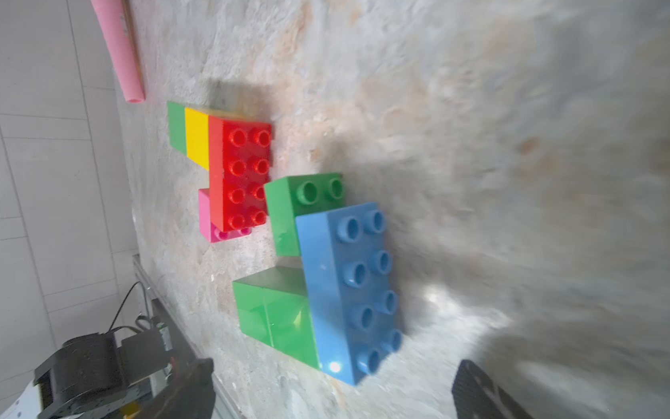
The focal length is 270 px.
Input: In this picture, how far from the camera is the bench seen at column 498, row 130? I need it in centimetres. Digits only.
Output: 8.5
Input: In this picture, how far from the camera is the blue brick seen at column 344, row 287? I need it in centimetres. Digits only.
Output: 9.7
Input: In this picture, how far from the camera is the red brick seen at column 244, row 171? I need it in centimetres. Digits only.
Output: 16.3
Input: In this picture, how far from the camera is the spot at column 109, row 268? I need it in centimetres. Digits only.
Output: 60.8
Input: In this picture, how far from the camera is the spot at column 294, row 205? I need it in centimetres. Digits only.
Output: 11.4
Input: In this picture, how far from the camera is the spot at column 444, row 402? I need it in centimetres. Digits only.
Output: 11.0
